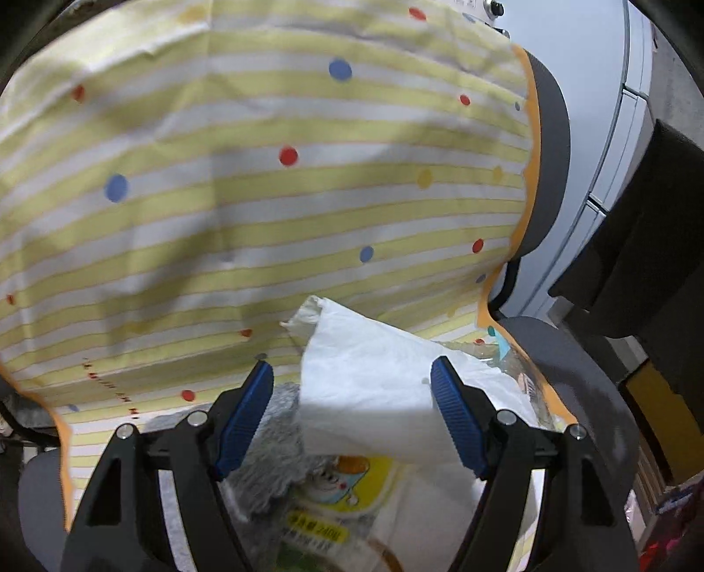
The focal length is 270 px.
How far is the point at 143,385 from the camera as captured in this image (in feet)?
0.59

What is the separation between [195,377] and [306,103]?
221 millimetres

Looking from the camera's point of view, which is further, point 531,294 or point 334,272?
point 531,294

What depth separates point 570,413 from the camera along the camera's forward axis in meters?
0.22

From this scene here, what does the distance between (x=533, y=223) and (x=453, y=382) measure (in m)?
0.26

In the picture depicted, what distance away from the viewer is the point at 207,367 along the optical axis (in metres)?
0.20

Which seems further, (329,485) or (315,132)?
(315,132)

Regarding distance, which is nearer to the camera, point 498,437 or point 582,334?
point 498,437

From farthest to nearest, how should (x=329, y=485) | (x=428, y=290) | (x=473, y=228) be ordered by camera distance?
(x=428, y=290) → (x=473, y=228) → (x=329, y=485)

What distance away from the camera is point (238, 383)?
0.23 meters

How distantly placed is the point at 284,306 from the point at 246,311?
0.03m

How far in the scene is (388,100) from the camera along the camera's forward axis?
0.13 m

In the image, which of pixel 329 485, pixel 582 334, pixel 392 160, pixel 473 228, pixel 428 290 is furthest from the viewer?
pixel 582 334

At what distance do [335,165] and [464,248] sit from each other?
0.15 m

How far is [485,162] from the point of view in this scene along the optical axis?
0.604 feet

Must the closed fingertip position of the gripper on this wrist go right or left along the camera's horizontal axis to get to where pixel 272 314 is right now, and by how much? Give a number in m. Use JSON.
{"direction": "left", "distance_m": 0.055}

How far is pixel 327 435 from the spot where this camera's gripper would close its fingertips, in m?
0.04

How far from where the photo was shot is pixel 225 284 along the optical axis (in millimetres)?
151

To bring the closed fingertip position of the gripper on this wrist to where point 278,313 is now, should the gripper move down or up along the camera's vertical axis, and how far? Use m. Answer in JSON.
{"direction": "up", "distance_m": 0.024}

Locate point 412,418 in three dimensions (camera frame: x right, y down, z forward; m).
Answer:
(0.026, 0.052, 0.106)

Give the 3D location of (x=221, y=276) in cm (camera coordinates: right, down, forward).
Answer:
(-7.6, -1.2, 14.7)

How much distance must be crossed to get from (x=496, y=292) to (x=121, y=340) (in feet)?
1.44

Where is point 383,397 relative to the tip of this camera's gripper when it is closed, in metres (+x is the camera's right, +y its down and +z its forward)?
(0.014, 0.008, -0.021)

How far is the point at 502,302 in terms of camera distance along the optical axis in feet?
1.20

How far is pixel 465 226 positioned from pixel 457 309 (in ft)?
0.42

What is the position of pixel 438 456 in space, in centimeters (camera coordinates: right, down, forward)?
(4.0, 7.4, 10.5)

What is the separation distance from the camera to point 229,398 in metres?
0.08
